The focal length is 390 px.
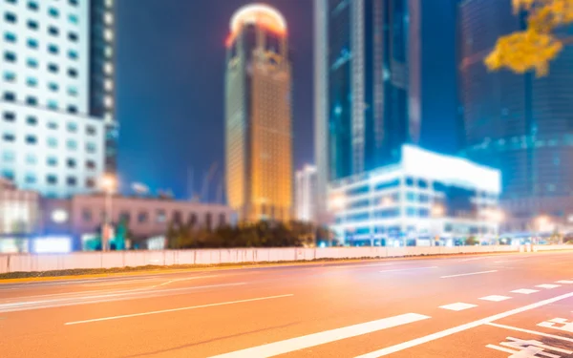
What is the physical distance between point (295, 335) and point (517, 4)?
20.6 feet

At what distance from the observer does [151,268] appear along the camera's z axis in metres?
24.8

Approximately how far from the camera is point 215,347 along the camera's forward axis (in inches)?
258

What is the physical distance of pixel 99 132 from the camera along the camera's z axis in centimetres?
7644

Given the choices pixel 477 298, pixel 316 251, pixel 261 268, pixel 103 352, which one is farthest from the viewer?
pixel 316 251

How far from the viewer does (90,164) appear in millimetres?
74875

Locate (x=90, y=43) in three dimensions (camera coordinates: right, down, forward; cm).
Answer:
(-4000, -2764, 7944)

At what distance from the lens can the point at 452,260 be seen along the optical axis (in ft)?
105

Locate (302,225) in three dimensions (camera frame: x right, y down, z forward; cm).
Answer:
(245, 728, 6062)

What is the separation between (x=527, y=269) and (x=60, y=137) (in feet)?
246

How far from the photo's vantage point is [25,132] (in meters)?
67.6

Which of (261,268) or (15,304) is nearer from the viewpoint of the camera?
(15,304)

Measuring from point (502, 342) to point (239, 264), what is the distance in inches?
888

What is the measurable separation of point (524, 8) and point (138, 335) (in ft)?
26.8

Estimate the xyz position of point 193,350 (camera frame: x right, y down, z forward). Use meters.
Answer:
(-1.52, 2.81, 6.37)

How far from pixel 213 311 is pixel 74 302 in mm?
4989

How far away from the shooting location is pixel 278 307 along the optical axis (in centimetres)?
994

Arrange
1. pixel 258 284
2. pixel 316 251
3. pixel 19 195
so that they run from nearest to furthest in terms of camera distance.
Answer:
pixel 258 284 → pixel 316 251 → pixel 19 195

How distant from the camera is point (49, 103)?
71.4 m

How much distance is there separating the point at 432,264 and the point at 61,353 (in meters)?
23.7

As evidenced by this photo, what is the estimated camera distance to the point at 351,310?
31.1 ft

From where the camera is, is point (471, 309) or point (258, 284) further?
point (258, 284)

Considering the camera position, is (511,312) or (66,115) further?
(66,115)
